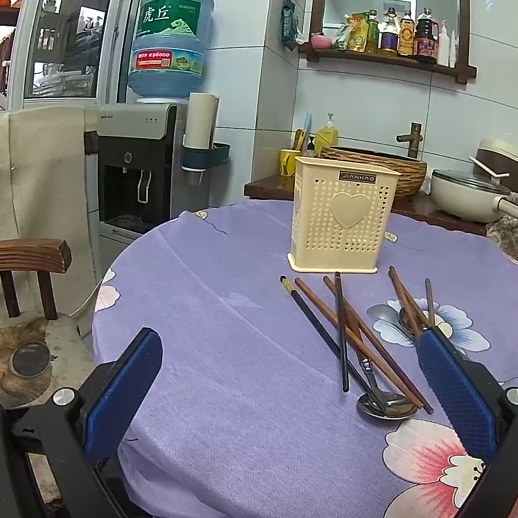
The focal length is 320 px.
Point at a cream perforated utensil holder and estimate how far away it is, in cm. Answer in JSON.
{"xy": [344, 201], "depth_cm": 41.9}
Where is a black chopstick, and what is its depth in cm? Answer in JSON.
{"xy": [286, 283], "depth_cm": 40.4}
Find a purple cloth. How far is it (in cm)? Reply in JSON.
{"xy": [246, 429], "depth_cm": 19.3}
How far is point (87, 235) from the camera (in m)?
0.973
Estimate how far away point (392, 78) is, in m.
1.194
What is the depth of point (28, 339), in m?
0.339
